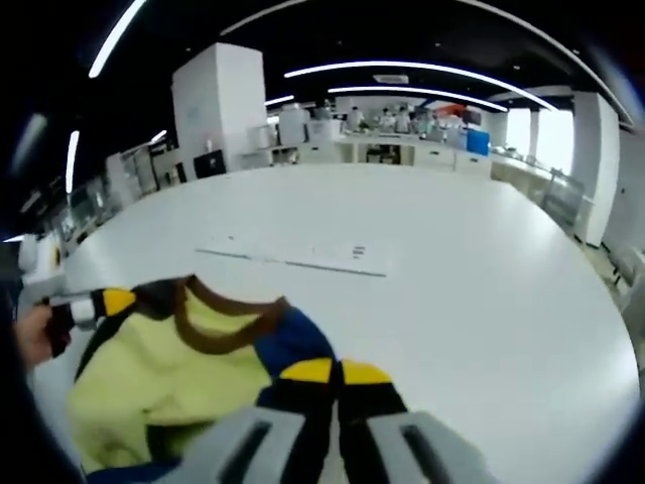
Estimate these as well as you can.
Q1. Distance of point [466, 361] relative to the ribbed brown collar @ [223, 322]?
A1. 206 millimeters

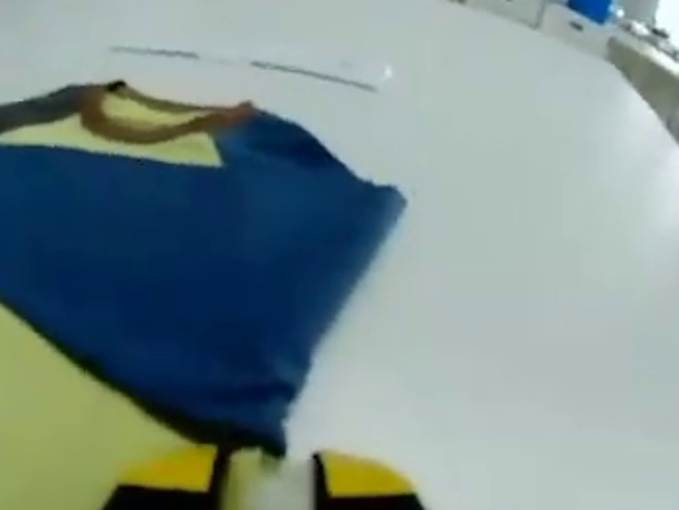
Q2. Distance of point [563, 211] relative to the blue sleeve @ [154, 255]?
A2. 244 millimeters

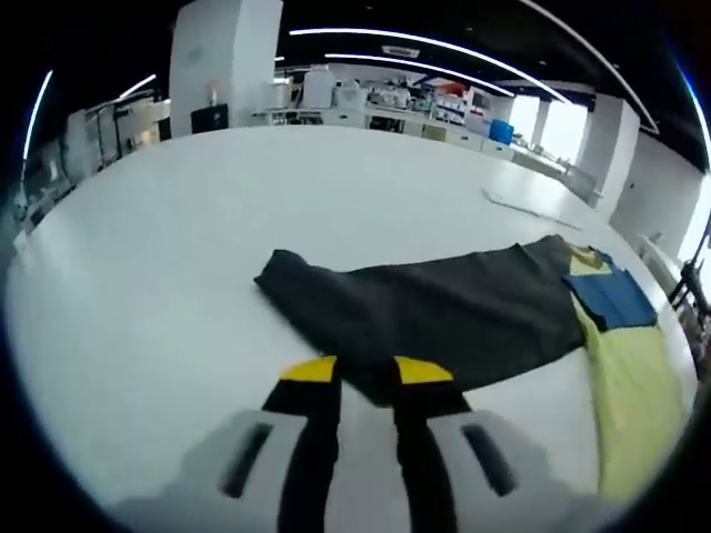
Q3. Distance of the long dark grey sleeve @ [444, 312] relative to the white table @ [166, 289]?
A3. 229 millimeters

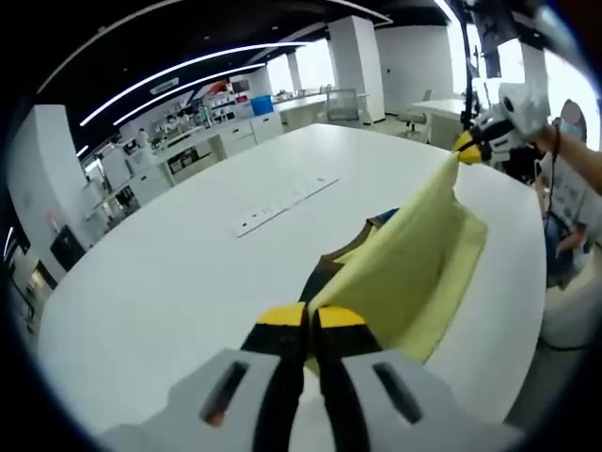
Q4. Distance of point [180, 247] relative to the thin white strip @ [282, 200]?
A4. 283 millimeters

